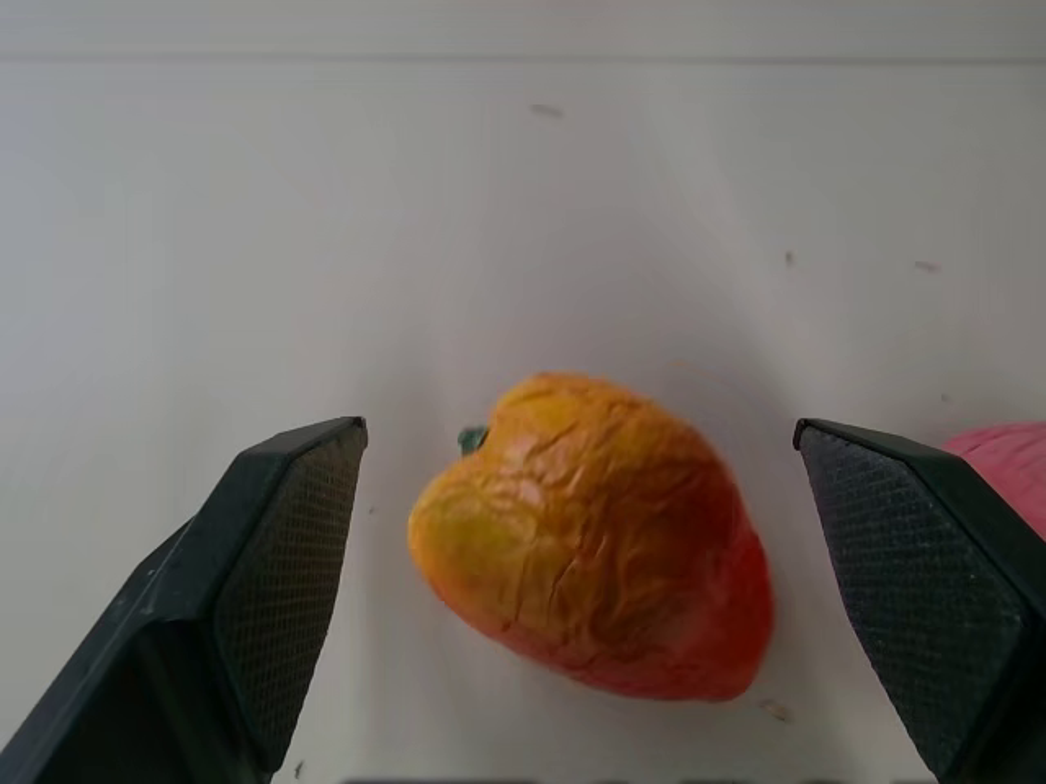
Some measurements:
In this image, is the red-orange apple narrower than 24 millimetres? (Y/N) N
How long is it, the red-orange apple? 64 millimetres
